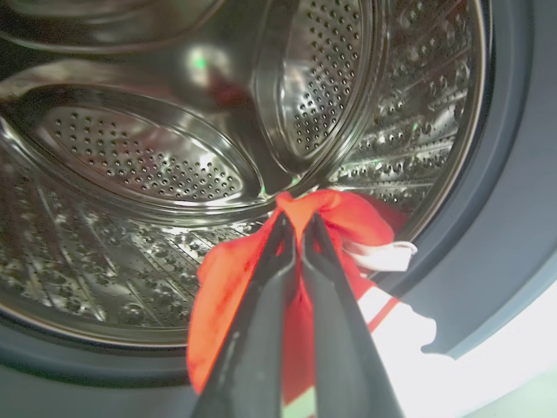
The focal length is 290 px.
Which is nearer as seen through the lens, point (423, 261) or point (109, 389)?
point (109, 389)

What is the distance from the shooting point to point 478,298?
18.5cm

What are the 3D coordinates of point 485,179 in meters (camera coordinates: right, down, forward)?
(0.150, -0.021, 0.192)

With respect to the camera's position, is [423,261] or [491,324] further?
[423,261]

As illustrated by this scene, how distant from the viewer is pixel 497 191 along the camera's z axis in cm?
18.2

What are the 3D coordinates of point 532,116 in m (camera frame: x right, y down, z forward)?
(0.145, -0.053, 0.146)

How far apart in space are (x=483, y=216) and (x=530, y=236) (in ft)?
0.13

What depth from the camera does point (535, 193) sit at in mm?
152

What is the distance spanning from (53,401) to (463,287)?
0.25 m

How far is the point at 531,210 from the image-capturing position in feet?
0.51

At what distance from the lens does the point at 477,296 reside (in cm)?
18.6

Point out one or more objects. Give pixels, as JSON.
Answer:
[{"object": "steel drum", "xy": [137, 162]}, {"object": "red cloth", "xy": [225, 284]}]

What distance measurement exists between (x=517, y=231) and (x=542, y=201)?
0.03 m

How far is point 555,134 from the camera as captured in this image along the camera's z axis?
0.434ft

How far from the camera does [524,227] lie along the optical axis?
16.1 centimetres

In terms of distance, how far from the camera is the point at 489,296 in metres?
0.18

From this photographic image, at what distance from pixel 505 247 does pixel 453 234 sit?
0.04 m
